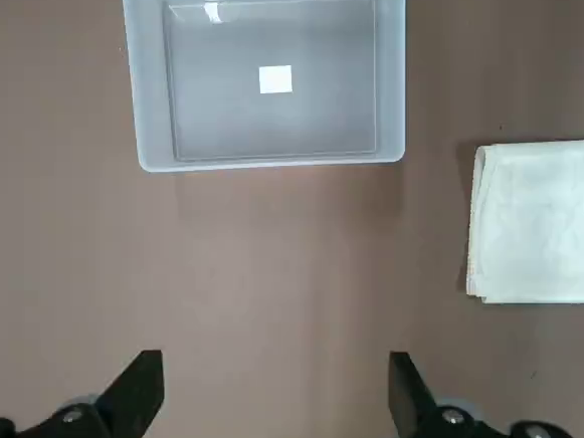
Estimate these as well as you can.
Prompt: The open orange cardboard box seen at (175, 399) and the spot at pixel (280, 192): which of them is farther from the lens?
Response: not in this picture

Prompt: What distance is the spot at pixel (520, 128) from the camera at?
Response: around 22.0 in

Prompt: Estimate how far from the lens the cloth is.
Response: around 22.1 in

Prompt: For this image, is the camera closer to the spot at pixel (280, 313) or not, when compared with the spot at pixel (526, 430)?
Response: no

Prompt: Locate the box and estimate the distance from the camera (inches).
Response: (266, 163), 18.8 in

